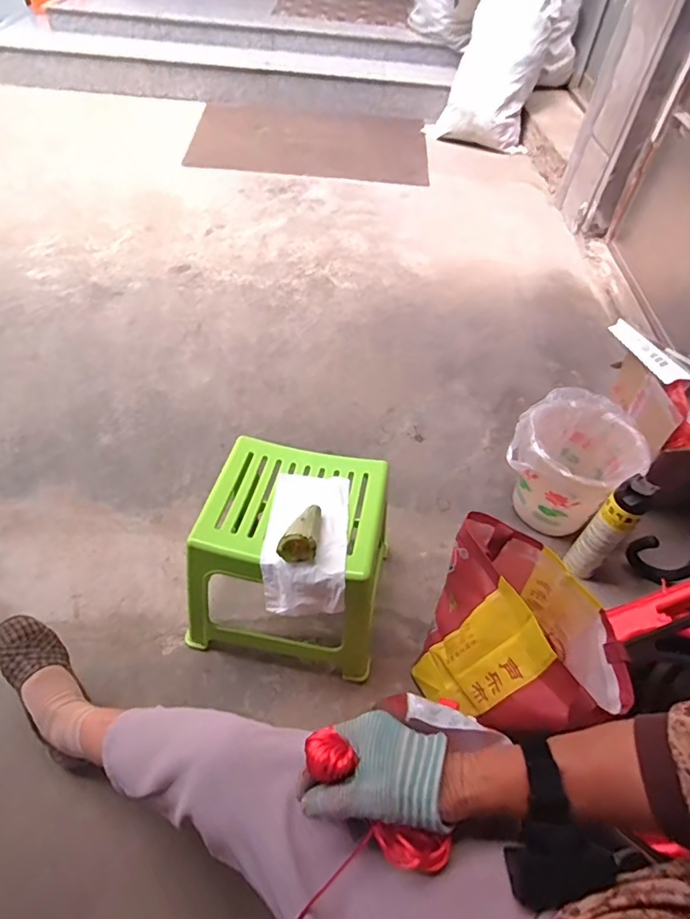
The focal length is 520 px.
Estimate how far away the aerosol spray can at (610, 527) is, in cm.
100.1
